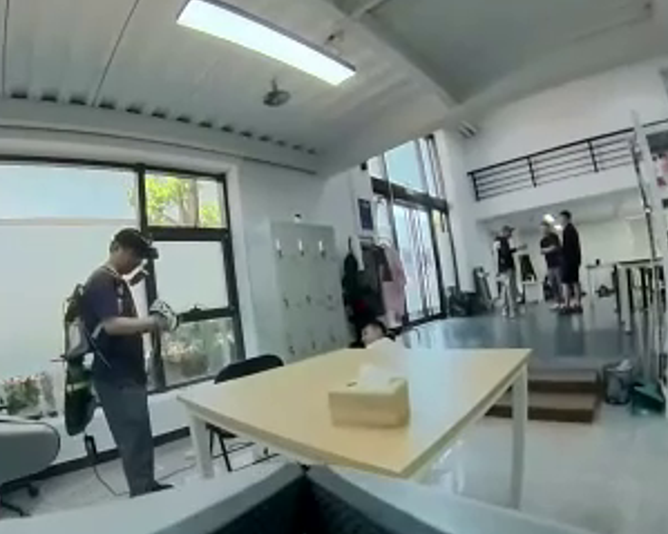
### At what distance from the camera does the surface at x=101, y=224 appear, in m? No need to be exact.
2.5

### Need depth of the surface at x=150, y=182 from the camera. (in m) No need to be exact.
2.8

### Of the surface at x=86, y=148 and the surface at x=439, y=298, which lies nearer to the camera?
surface at x=86, y=148

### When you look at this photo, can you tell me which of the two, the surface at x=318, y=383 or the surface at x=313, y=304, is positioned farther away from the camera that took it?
surface at x=313, y=304

